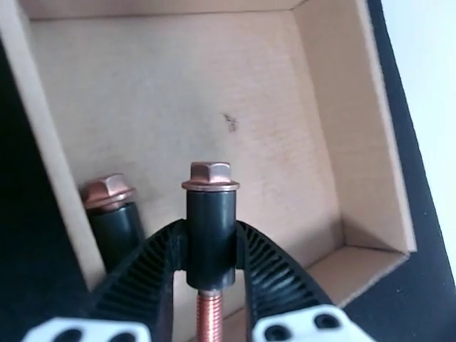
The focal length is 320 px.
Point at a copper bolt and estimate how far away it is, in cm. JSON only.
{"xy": [108, 192], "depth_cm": 12.6}
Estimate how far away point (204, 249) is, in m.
0.116
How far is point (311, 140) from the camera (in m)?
0.214
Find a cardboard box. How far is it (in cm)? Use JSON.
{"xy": [268, 87], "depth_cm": 19.4}
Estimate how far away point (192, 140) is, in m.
0.165
